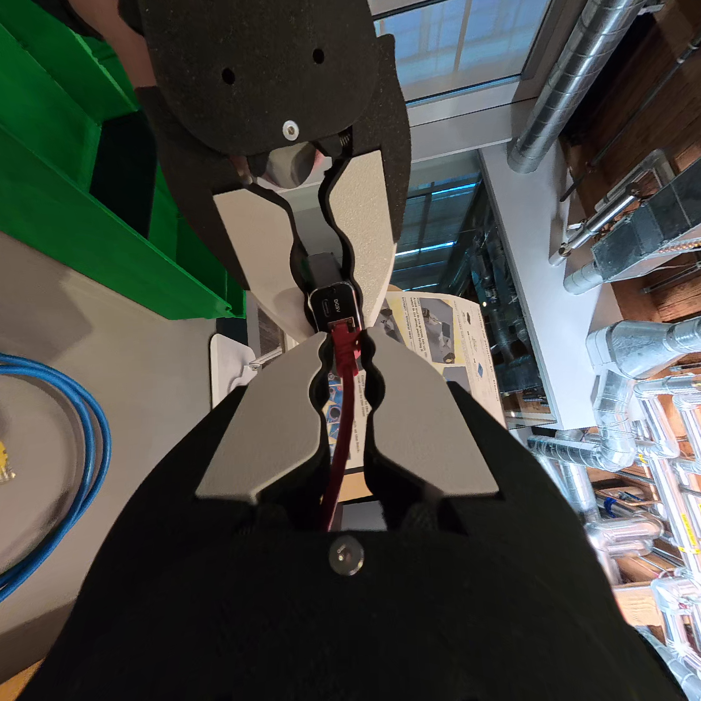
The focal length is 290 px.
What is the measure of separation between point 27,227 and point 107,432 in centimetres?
17.5

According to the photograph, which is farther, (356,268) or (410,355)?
(356,268)

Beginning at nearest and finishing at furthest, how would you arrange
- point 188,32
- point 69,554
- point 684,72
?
point 188,32, point 69,554, point 684,72

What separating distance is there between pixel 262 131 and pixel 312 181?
136.48 inches

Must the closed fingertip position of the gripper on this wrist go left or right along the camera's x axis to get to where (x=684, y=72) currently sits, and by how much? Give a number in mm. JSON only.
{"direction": "right", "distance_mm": 2070}

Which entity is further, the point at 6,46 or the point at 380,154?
the point at 6,46

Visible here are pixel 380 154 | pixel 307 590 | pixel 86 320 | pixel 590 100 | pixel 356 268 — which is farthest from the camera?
pixel 590 100

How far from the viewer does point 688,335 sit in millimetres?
1791

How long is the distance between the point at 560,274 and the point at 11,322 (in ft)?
11.296

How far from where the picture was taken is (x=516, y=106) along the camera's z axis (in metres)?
3.009

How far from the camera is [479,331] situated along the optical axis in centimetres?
62.8

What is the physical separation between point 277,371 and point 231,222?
6.5 centimetres

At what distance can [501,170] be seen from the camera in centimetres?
303.4

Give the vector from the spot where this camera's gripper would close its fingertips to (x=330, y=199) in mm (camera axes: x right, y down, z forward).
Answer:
(-7, -58, -19)

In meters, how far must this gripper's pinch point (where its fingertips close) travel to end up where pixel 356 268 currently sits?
0.034

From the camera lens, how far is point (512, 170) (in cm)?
301.6

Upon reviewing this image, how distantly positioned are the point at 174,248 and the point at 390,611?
1.641ft

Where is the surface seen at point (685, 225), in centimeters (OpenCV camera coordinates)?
(183.3, -68.6, 160.9)

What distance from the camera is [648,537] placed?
2.472 meters

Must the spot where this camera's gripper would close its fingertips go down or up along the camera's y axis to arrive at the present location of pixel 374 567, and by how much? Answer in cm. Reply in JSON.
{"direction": "down", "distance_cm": 4.3}

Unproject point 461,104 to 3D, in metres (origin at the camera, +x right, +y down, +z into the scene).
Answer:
(1.117, -2.478, 2.964)

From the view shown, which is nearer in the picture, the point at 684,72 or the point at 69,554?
the point at 69,554

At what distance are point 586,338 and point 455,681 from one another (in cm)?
331.9

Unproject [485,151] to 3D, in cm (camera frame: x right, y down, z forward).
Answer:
(142.0, -209.1, 308.8)

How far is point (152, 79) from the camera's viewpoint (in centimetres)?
11.0

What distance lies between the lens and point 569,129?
2978mm

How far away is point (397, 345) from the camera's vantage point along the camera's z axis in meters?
0.115
